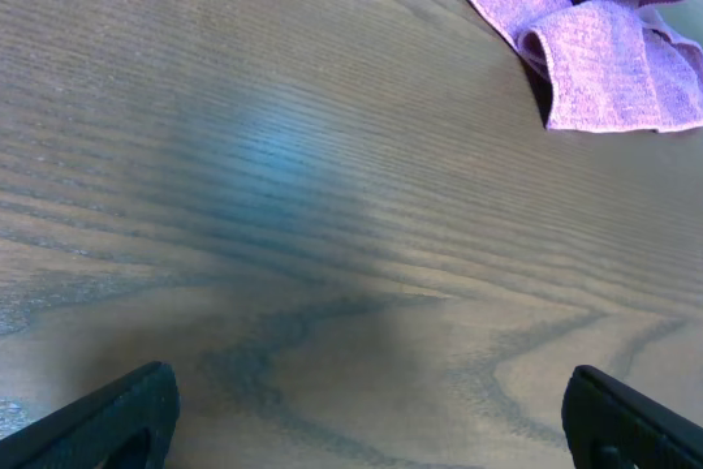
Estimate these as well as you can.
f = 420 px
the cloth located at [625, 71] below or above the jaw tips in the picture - Above.
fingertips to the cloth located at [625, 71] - 0.361 m.
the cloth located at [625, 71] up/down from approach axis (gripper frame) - Up 0.043 m.
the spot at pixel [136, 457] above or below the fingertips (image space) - Below.
